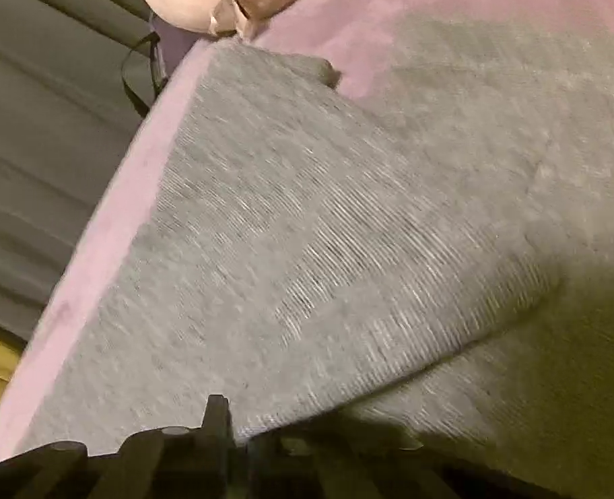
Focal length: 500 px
**Question:** Check whether the distance from the camera to point x=387, y=9 is below 0.25 m. Answer yes or no.
**Answer:** yes

**Question:** the depth at point x=205, y=475 in m? Leave out the unit.
**Answer:** 0.083

**Question:** How far are point x=466, y=30 and point x=387, y=9 from each other in m? Leave out the unit.
**Answer:** 0.050

**Question:** How far from the camera would you say point x=466, y=30 is in m? Leave out the unit.
**Answer:** 0.160

**Question:** Estimate the camera's range to point x=424, y=452. Report lengths in m. Leave out the unit.
**Answer:** 0.083

**Question:** Tell me by how much point x=73, y=248 is farther from the camera than point x=367, y=229. Report lengths in m. Leave out the unit.
**Answer:** 0.856

**Question:** the depth at point x=561, y=398 in m? Leave out the unit.
**Answer:** 0.095

